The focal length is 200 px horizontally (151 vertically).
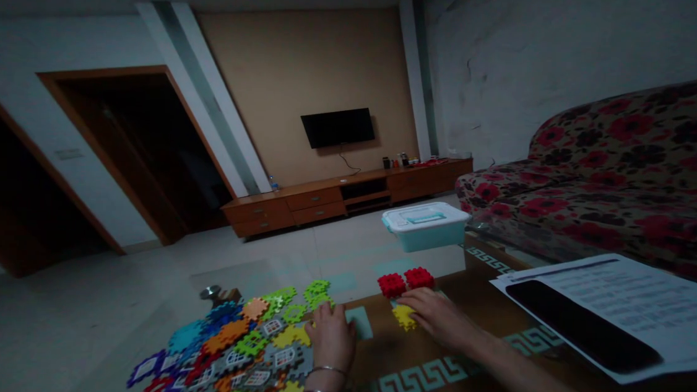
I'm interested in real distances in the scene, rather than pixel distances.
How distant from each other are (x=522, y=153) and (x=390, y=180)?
50.17 inches

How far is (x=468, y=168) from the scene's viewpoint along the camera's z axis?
2.315 metres

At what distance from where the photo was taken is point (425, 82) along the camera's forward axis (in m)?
2.131

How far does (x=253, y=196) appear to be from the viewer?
7.443ft

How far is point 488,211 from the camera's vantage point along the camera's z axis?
1.117 metres

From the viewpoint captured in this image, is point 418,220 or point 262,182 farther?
point 262,182

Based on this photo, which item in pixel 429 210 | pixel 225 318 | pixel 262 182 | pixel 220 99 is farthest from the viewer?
pixel 262 182

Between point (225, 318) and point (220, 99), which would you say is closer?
point (225, 318)

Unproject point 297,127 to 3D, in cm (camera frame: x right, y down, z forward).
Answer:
(-52.2, -93.5, 201.1)

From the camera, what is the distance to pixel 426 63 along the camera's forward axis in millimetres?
2019

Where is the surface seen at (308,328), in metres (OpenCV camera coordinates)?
(-0.071, 0.318, 0.365)

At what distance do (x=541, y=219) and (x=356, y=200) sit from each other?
141.0 centimetres

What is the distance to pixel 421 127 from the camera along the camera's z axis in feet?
7.947

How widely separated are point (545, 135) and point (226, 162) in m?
2.670

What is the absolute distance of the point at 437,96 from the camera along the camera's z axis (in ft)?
7.183

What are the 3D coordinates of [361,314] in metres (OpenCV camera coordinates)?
(0.029, 0.345, 0.438)

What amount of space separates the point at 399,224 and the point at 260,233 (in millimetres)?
1725

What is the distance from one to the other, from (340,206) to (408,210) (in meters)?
1.319

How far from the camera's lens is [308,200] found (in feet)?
6.233

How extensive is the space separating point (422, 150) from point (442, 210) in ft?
6.955

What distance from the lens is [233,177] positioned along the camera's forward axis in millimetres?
2061

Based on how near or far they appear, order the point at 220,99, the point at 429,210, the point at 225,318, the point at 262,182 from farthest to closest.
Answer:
the point at 262,182 > the point at 220,99 > the point at 429,210 > the point at 225,318

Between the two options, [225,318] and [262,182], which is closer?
[225,318]
